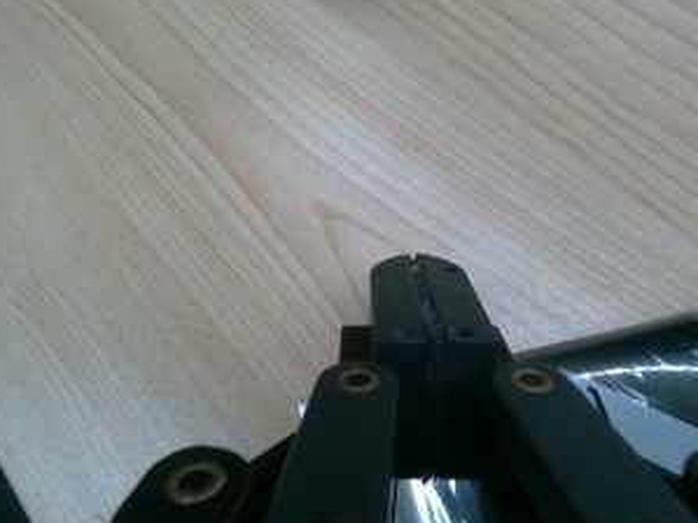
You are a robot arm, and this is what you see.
**How much distance lies between point (353,407) and point (535,323), point to point?
[a] 220 millimeters [b] 147 millimeters [c] 98 millimeters [d] 66 millimeters**
d

**How much distance lies between point (615,302) and point (309,356), point to point?
[a] 72 millimeters [b] 165 millimeters [c] 109 millimeters**
a

**How much distance lies between point (454,171) and point (428,92), point to point?
[a] 14 millimeters [b] 26 millimeters [c] 4 millimeters [d] 8 millimeters**
b

**How far does the camera sit from point (428,92)?
[a] 69 millimeters [b] 141 millimeters [c] 287 millimeters**
b

**How far off is point (309,356) from whoever took this picture?
[a] 43 millimeters [b] 72 millimeters [c] 121 millimeters [d] 204 millimeters**
c

